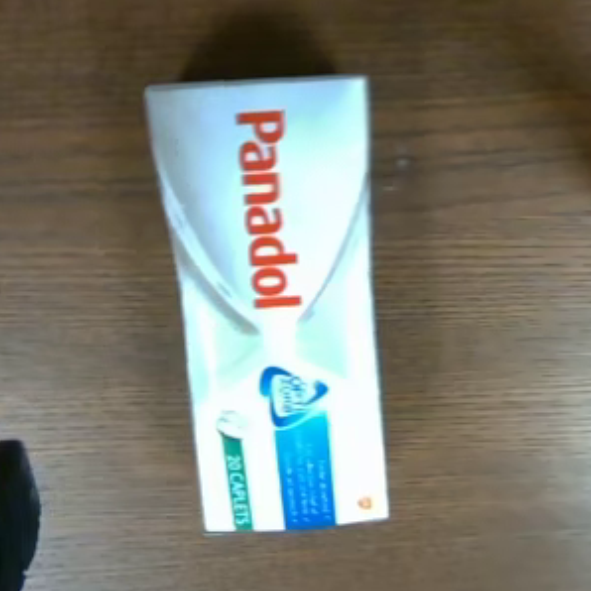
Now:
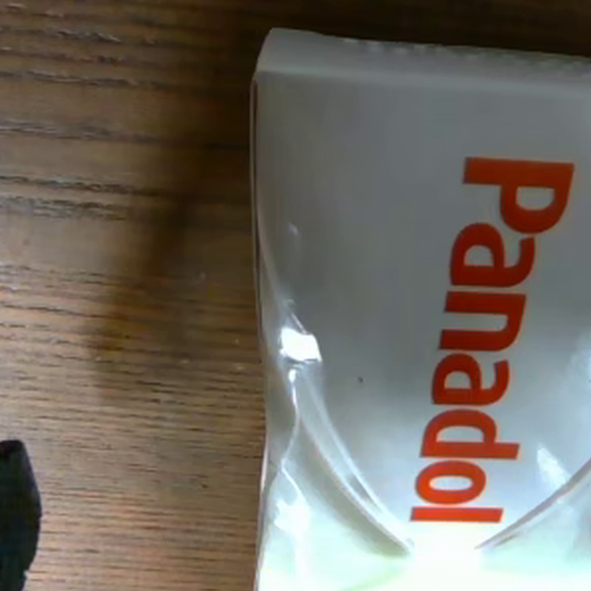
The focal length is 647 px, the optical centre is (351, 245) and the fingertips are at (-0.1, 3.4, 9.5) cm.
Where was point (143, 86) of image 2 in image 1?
[94, 125]
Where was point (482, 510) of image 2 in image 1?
[290, 297]
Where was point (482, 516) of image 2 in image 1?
[292, 301]
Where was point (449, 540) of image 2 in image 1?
[278, 319]
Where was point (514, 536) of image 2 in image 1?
[312, 313]
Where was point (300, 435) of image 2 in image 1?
[189, 260]
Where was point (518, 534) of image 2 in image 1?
[314, 311]
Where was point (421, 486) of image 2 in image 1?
[255, 285]
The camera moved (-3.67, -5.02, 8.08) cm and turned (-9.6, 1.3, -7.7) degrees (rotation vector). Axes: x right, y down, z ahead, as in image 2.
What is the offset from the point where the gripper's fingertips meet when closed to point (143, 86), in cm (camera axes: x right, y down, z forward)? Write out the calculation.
In image 1: (94, 125)
Lens distortion: small
With the camera's turn undone = (94, 125) rotated by (9.6, -1.3, 7.7) degrees = (90, -31)
Disparity in y = -31 - 86 = -117 px
Pixels from centre = -31 - 245 = -276 px
Depth = (focal length * move down - pixels from centre * move ahead) / disparity = (647 * (-5.02) - (-276) * 8.08) / (-117) = (-3247.94 - (-2230.08)) / (-117) = -1017.86 / (-117) = 8.7 cm
Right of the camera = (x - centre x) * depth / focal length = (143 - 351) * 8.7 / 647 = -2.8 cm
Down from the camera = (y - centre y) * depth / focal length = (86 - 245) * 8.7 / 647 = -2.1 cm
Offset = (right, down, depth) - fingertips = (-2.8, -2.1, 8.7) - (-0.1, 3.4, 9.5) = (-2.7, -5.5, -0.8) cm
If I closed now, would that point be between the fingertips? no
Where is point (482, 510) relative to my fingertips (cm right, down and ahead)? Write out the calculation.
In image 1: (290, 297)
Lens distortion: small
With the camera's turn undone = (290, 297) rotated by (9.6, -1.3, 7.7) degrees = (276, 179)
Disparity in y = 179 - 510 = -331 px
Pixels from centre = 179 - 245 = -66 px
Depth = (focal length * move down - pixels from centre * move ahead) / disparity = (647 * (-5.02) - (-66) * 8.08) / (-331) = (-3247.94 - (-533.28)) / (-331) = -2714.66 / (-331) = 8.2 cm
Right of the camera = (x - centre x) * depth / focal length = (482 - 351) * 8.2 / 647 = 1.7 cm
Down from the camera = (y - centre y) * depth / focal length = (510 - 245) * 8.2 / 647 = 3.4 cm
Offset = (right, down, depth) - fingertips = (1.7, 3.4, 8.2) - (-0.1, 3.4, 9.5) = (1.8, 0.0, -1.3) cm
If I closed now, would that point be between the fingertips? yes
